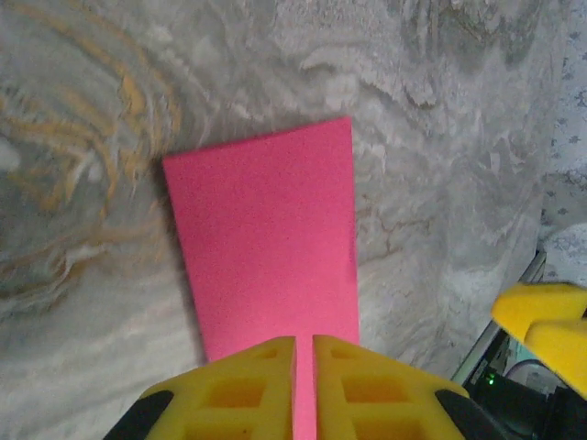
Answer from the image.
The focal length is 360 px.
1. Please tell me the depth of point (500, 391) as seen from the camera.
39.4 centimeters.
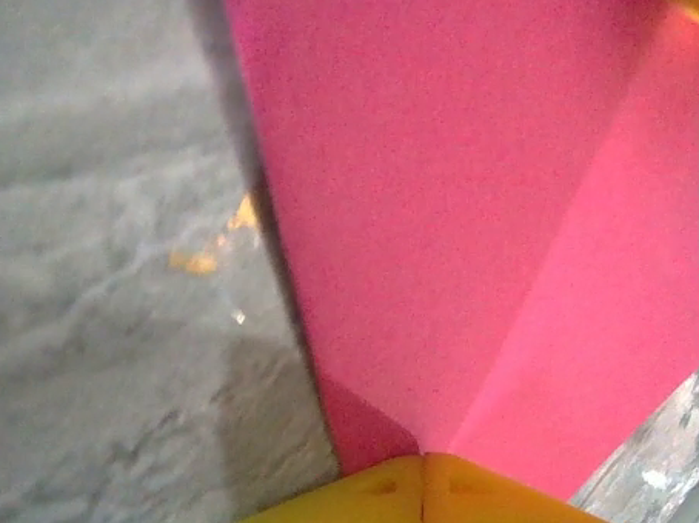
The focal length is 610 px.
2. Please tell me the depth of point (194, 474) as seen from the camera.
6.7 centimeters.
